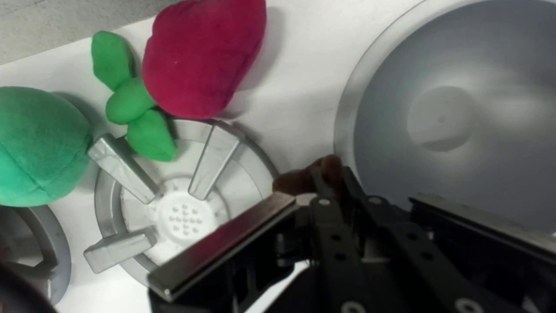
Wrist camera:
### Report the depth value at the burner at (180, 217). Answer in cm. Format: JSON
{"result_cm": 20.7}

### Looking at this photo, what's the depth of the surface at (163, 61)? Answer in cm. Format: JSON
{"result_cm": 15.5}

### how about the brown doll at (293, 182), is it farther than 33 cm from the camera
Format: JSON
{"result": false}

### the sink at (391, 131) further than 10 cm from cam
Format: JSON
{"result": true}

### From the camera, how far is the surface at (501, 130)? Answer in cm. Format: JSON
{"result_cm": 18.8}

